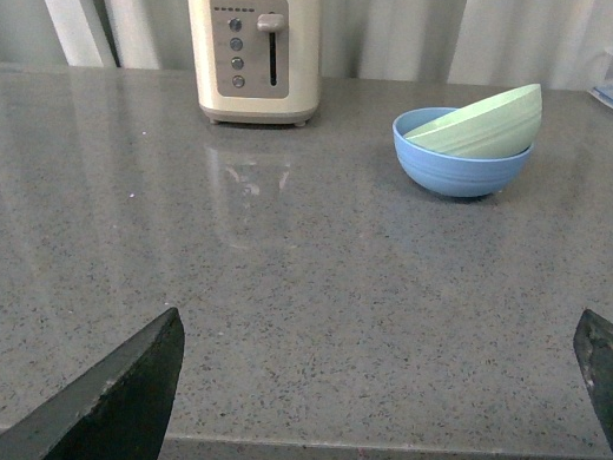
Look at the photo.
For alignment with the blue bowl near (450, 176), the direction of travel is right.
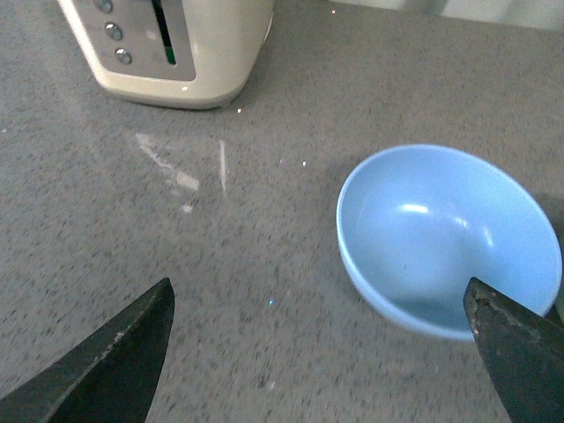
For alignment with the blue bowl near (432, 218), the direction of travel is right.
